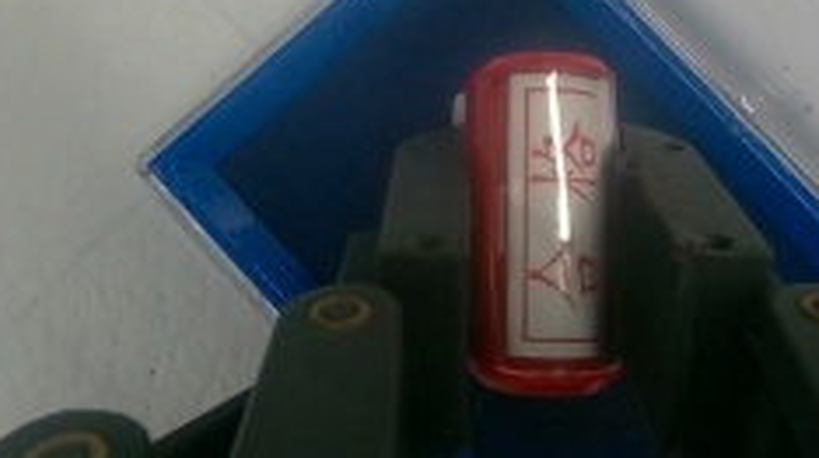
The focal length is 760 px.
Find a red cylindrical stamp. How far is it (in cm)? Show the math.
Pixel: (540, 92)
Edge pixels: (540, 53), (544, 393)
Span in the image = √((544 − 540)² + (393 − 53)²) = 340 px
Real span ≈ 4.3 cm
Distance = focal length × real span / span in the image = 760 × 4.3 / 340 = 9.6 cm
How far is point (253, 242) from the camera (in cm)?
13.1
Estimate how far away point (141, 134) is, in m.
0.149
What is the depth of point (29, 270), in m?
0.144
